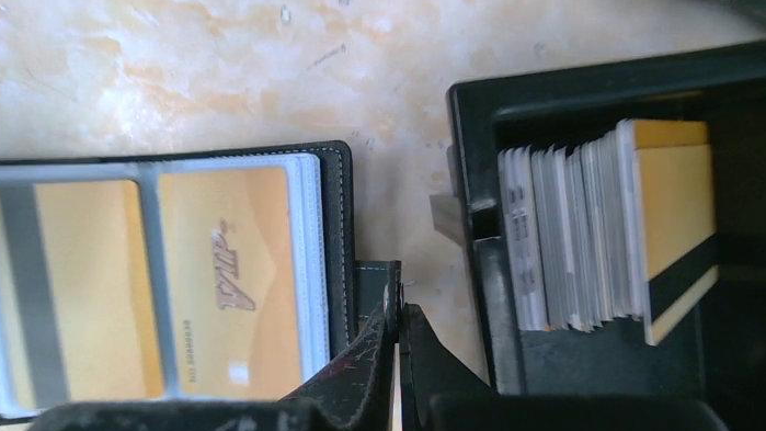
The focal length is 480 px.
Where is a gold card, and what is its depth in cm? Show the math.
Location: (224, 205)
Opposite edges: (169, 290), (293, 280)
Apparent span = √((293 - 169)² + (290 - 280)²) = 124 px
True span ≈ 4.7 cm
Distance = focal length × true span / apparent span = 480 × 4.7 / 124 = 18.2 cm
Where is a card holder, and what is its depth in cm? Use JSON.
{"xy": [144, 182], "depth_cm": 17.4}
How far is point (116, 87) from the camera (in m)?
0.180
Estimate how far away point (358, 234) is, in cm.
19.3
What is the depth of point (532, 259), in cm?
13.8
